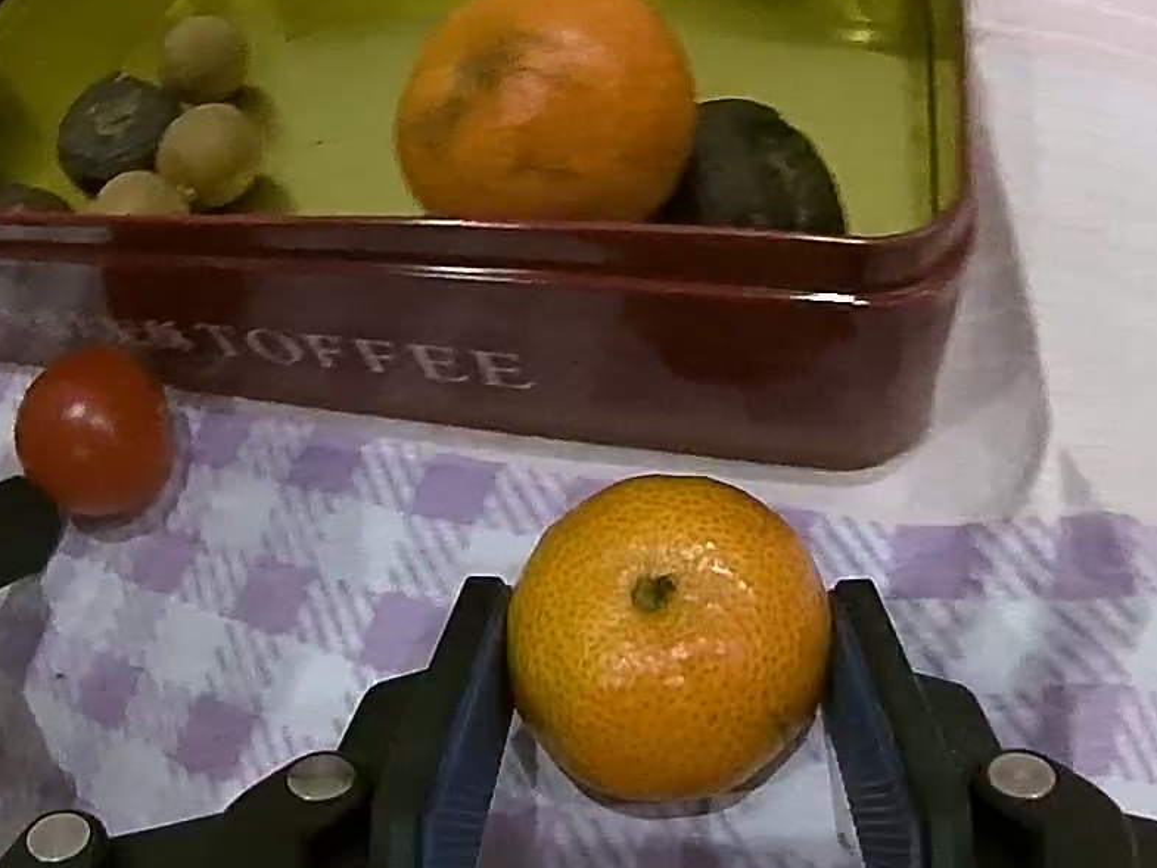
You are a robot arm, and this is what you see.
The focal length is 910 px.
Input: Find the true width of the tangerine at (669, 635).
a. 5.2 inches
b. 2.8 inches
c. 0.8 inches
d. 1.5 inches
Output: d
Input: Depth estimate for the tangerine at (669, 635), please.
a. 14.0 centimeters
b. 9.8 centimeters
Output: b
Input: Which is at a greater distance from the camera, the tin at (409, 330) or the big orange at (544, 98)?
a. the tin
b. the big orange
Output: a
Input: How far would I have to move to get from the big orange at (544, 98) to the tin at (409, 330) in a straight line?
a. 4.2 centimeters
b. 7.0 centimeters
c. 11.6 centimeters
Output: a
